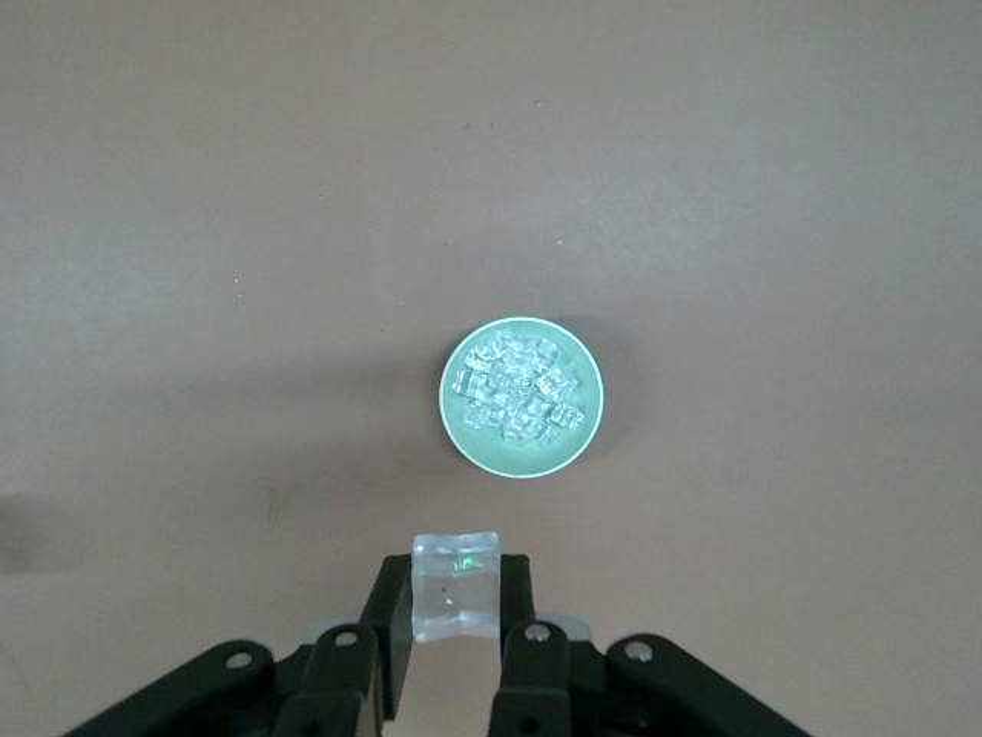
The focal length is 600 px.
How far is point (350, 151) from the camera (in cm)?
51.8
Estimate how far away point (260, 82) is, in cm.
51.4
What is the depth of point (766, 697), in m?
0.57
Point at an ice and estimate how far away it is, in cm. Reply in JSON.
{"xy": [454, 567], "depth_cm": 14.5}
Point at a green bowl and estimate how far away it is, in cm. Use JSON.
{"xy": [516, 461], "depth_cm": 51.6}
